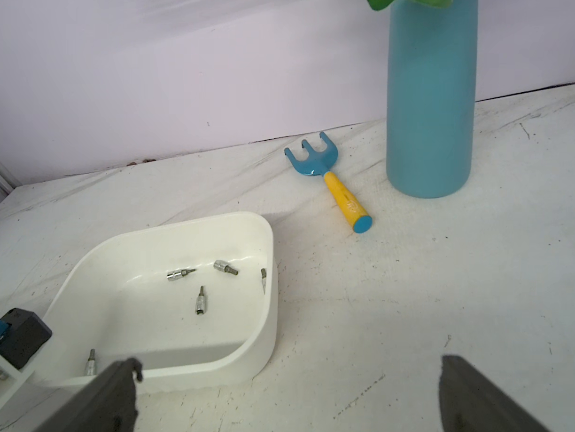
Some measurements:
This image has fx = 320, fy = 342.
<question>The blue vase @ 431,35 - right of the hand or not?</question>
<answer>yes</answer>
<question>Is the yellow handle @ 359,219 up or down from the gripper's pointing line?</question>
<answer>down</answer>
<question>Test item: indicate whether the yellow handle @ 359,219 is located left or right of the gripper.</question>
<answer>right</answer>
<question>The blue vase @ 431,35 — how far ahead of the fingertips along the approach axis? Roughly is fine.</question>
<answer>approximately 25 centimetres</answer>
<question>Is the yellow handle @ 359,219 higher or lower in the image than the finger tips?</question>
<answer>higher</answer>
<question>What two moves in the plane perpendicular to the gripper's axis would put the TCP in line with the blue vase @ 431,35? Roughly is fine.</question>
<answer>right by 13 centimetres and up by 8 centimetres</answer>
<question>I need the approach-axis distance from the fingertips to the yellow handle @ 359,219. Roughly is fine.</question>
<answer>approximately 26 centimetres</answer>
